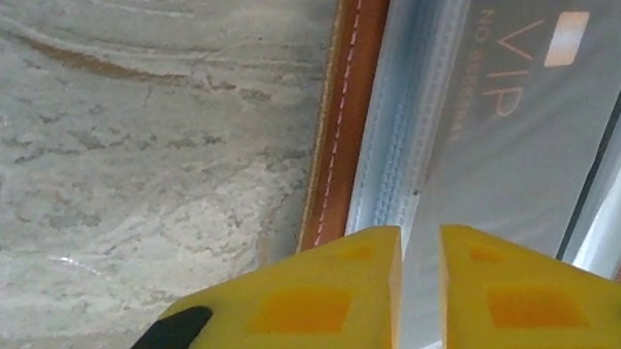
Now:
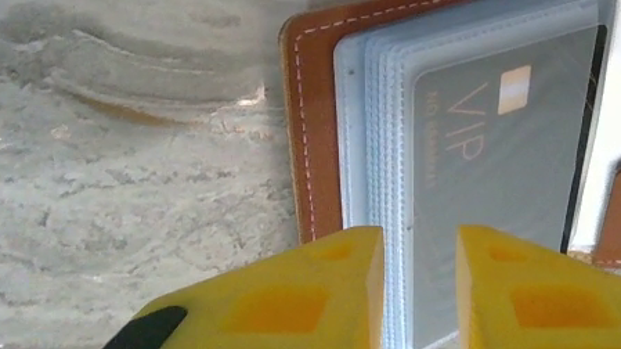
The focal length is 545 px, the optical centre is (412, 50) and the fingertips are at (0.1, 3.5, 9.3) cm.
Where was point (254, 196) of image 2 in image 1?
[250, 167]
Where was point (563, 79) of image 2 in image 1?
[613, 44]
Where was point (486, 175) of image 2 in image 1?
[511, 143]
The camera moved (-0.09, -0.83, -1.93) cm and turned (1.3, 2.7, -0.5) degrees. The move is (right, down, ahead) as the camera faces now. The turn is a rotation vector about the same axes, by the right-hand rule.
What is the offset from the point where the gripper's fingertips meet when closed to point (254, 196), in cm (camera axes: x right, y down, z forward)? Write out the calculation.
In image 1: (250, 167)
Lens distortion: small
With the camera's turn undone = (250, 167) rotated by (-1.3, -2.7, 0.5) degrees = (220, 180)
Shift in x = 220 - 254 = -34 px
Pixels from centre = 220 - 412 = -192 px
Depth = (focal length × move right - pixels from centre × move ahead) / shift = (545 × (-0.09) - (-192) × (-1.93)) / (-34) = (-49.05 - 370.56) / (-34) = -419.61 / (-34) = 12.3 cm
Right of the camera = (x - centre x) × depth / focal length = (254 - 412) × 12.3 / 545 = -3.6 cm
Down from the camera = (y - centre y) × depth / focal length = (196 - 50) × 12.3 / 545 = 3.3 cm
Offset = (right, down, depth) - fingertips = (-3.6, 3.3, 12.3) - (0.1, 3.5, 9.3) = (-3.7, -0.2, 3.0) cm
Is that point where the fingertips would close? no
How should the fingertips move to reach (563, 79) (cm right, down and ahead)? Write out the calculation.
In image 1: (613, 44)
Lens distortion: small
With the camera's turn undone = (613, 44) rotated by (-1.3, -2.7, 0.5) degrees = (584, 58)
Shift in x = 584 - 563 = 21 px
Pixels from centre = 584 - 412 = 172 px
Depth = (focal length × move right - pixels from centre × move ahead) / shift = (545 × (-0.09) - 172 × (-1.93)) / 21 = (-49.05 - (-331.96)) / 21 = 282.91 / 21 = 13.5 cm
Right of the camera = (x - centre x) × depth / focal length = (563 - 412) × 13.5 / 545 = 3.7 cm
Down from the camera = (y - centre y) × depth / focal length = (79 - 50) × 13.5 / 545 = 0.7 cm
Offset = (right, down, depth) - fingertips = (3.7, 0.7, 13.5) - (0.1, 3.5, 9.3) = (3.6, -2.8, 4.2) cm
Is that point where the fingertips would close? no
